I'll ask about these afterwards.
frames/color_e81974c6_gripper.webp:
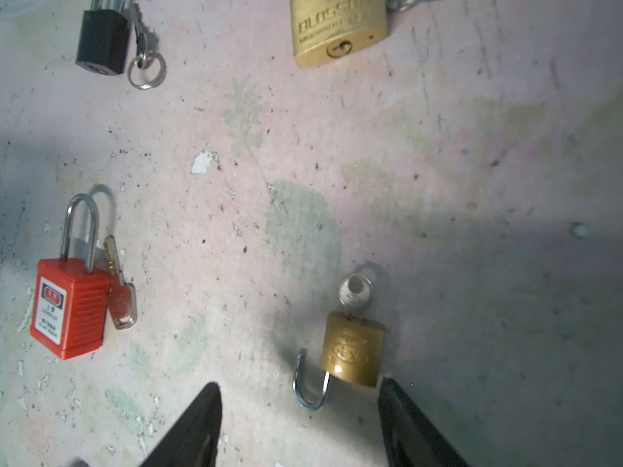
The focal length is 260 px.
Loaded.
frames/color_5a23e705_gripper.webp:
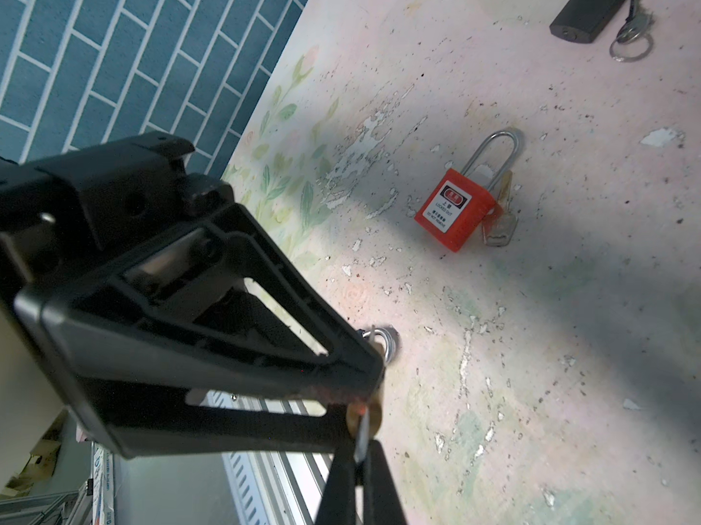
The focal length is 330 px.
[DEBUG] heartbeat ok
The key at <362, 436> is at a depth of 0.09 m.
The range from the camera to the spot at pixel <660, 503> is 0.14 m.
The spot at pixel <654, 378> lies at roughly 0.16 m from the camera.
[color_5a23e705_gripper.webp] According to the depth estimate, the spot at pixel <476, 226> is 0.24 m from the camera.
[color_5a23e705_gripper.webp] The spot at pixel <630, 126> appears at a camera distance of 0.19 m.
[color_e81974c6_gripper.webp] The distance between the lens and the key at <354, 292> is 0.10 m.
